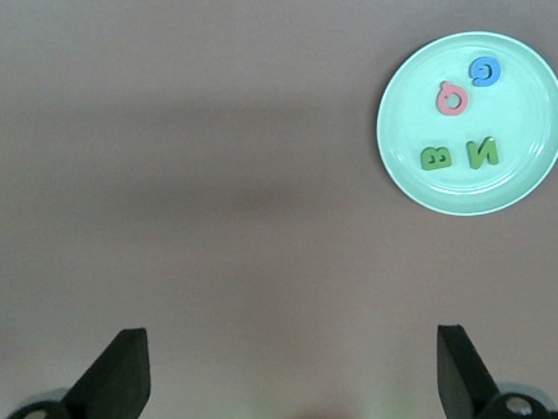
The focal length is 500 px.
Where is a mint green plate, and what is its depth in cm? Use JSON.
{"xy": [473, 110], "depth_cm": 54.0}
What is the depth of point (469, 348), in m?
0.13
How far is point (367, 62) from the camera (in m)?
0.54
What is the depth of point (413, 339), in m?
0.62
